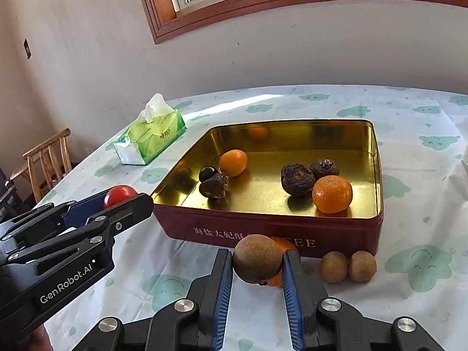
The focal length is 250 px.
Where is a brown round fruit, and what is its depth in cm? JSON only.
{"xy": [256, 257], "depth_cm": 11.1}
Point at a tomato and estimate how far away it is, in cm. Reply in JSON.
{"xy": [119, 193], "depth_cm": 16.4}
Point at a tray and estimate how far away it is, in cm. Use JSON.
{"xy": [256, 204], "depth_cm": 29.1}
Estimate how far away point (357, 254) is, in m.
0.187
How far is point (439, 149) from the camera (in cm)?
28.8
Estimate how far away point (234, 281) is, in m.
0.215
